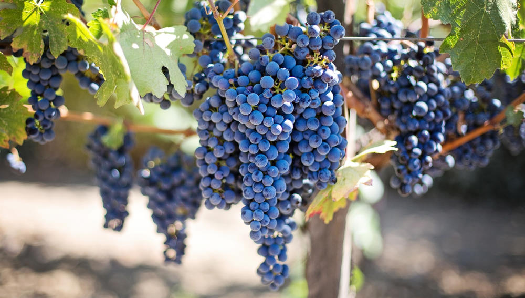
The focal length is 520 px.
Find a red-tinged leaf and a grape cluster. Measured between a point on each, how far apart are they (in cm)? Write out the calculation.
Red-tinged leaf: pixel (340, 190), depth ≈ 44.7 cm
Grape cluster: pixel (274, 132), depth ≈ 41.7 cm
Offset in the image plane ≈ 7.6 cm
Depth offset = 44.7 - 41.7 = 3.0 cm
Total distance = sqrt(offset in the image plane^2 + depth offset^2) = sqrt(7.6^2 + 3.0^2) = 8.2 cm
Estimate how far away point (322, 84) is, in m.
0.428
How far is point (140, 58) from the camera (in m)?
0.425
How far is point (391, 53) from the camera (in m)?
0.518
